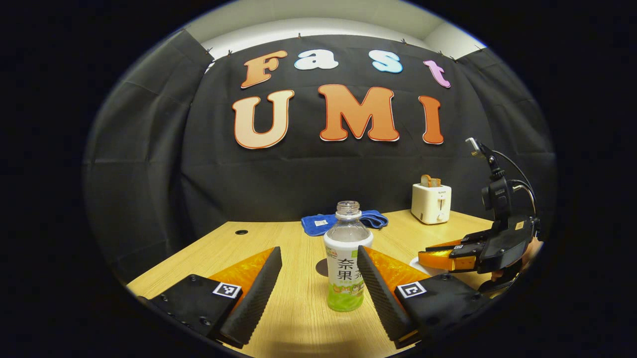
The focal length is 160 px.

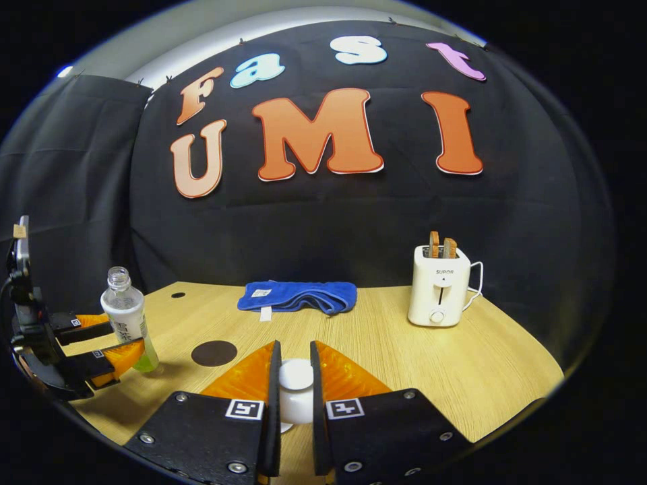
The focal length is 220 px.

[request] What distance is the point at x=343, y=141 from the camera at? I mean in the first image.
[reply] 26 inches.
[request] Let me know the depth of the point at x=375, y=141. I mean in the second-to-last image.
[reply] Around 27 inches.
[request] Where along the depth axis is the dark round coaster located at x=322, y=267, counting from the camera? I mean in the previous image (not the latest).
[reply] Looks like 13 inches.
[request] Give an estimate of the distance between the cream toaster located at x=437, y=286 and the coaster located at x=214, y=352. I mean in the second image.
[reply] Approximately 18 inches.
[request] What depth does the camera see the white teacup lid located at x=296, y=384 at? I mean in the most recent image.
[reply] I'd estimate 4 inches.
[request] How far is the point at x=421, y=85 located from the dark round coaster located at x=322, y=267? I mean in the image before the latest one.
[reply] Close to 45 inches.
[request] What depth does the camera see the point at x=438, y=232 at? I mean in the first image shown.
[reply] I'd say 17 inches.
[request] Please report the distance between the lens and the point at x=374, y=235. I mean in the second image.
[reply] 24 inches.
